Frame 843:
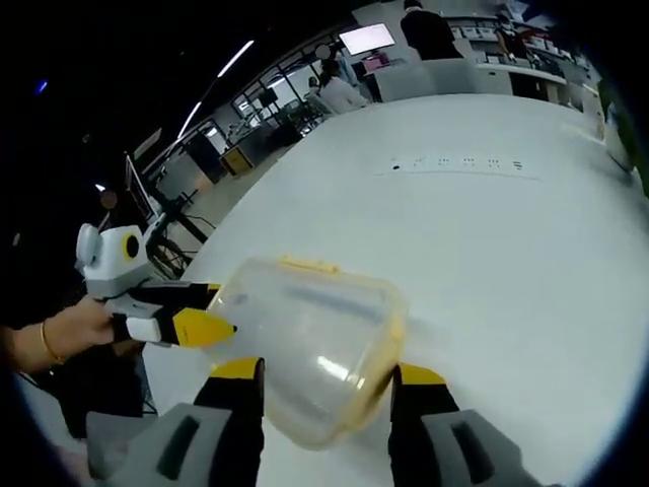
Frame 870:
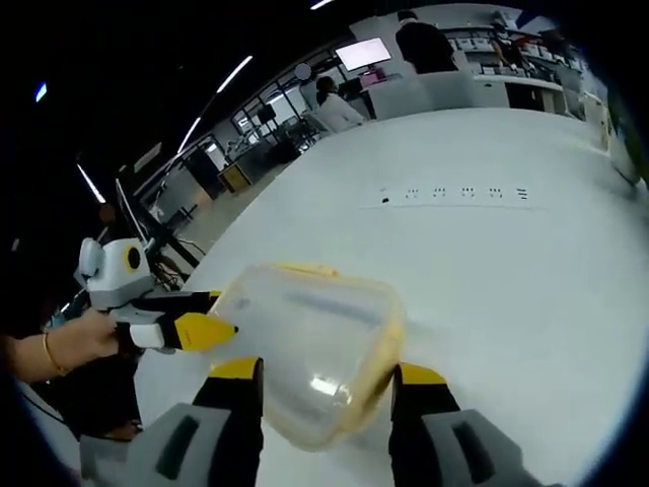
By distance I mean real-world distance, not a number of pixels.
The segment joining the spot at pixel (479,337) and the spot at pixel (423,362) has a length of 0.05 m.
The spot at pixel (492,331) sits 0.12 m from the camera.
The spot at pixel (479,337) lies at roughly 0.13 m from the camera.
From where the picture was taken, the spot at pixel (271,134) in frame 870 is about 4.21 m away.
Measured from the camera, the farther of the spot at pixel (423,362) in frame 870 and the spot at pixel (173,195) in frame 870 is the spot at pixel (173,195) in frame 870.
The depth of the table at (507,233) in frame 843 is 0.16 m.
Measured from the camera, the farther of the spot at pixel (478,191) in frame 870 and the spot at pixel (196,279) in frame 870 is the spot at pixel (196,279) in frame 870.
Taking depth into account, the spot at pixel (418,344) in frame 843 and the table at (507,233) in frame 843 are 0.15 m apart.
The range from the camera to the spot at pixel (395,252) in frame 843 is 0.22 m.
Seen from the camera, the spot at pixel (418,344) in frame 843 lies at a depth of 0.15 m.
